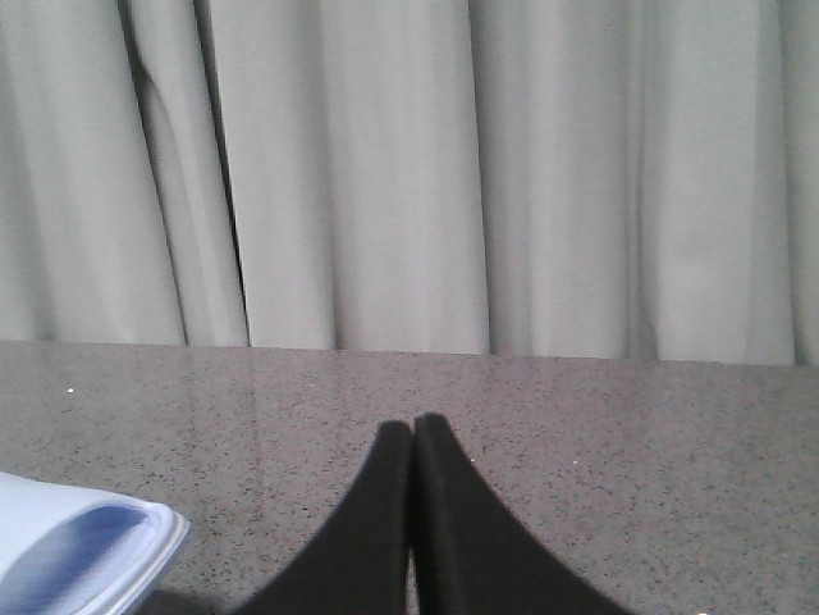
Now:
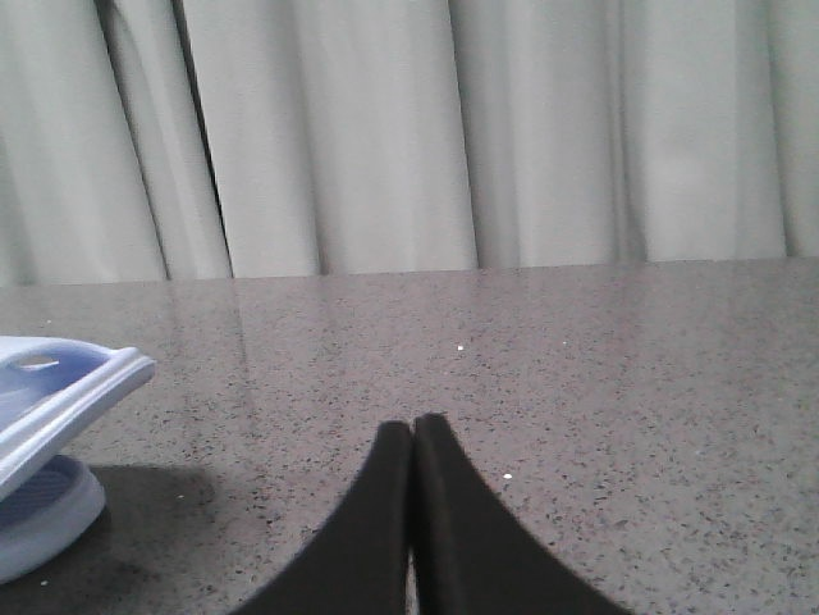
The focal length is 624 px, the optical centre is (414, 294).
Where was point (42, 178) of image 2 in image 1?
[71, 239]
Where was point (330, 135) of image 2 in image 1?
[353, 216]
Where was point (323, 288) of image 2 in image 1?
[336, 363]
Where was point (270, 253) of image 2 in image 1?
[287, 325]
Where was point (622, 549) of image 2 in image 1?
out of view
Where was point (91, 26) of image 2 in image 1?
[129, 101]
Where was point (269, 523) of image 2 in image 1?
out of view
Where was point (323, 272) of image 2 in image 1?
[337, 347]
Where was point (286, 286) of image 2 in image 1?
[301, 361]
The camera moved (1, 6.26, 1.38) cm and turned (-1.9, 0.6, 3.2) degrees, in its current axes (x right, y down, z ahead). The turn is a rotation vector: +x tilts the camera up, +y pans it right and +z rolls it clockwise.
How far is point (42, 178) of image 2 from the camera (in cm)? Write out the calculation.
In image 1: (71, 239)
Lens distortion: small
Corrected for the turn = (71, 239) rotated by (1.9, -0.6, -3.2) degrees = (58, 237)
Shift in y = 237 - 178 = 59 px
Pixels from centre = 237 - 294 = -57 px
Depth = (focal length × move down - pixels from centre × move ahead) / shift = (624 × 6.26 - (-57) × 1.38) / 59 = (3906.24 - (-78.66)) / 59 = 3984.9 / 59 = 67.5 cm
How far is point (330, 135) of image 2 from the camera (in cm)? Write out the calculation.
In image 1: (353, 216)
Lens distortion: small
Corrected for the turn = (353, 216) rotated by (1.9, -0.6, -3.2) degrees = (341, 199)
Shift in y = 199 - 135 = 64 px
Pixels from centre = 199 - 294 = -95 px
Depth = (focal length × move down - pixels from centre × move ahead) / shift = (624 × 6.26 - (-95) × 1.38) / 64 = (3906.24 - (-131.1)) / 64 = 4037.34 / 64 = 63.1 cm
